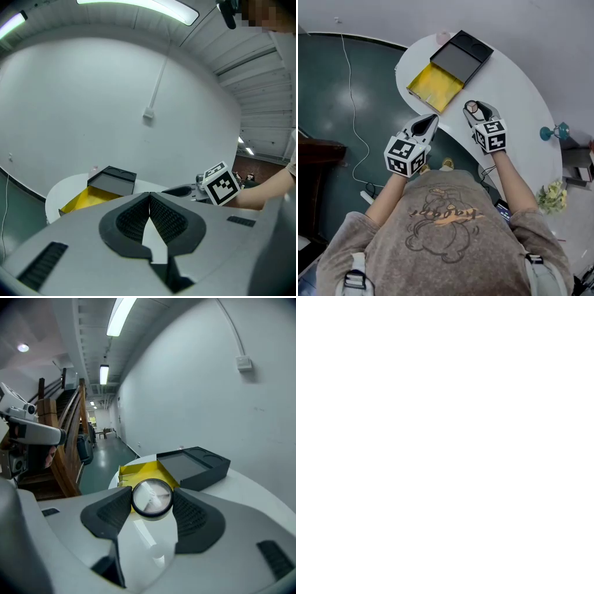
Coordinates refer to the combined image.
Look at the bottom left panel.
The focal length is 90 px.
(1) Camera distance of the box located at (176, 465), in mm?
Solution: I'd estimate 325 millimeters.
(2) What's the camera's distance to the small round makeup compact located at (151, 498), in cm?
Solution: Depth: 9.9 centimeters.
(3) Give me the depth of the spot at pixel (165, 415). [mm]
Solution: Close to 1021 millimeters.
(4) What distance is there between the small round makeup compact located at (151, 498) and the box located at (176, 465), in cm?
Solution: Close to 25.0 centimeters.
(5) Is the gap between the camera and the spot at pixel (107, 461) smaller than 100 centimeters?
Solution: No.
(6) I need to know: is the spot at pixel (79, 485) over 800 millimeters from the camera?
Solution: Yes.
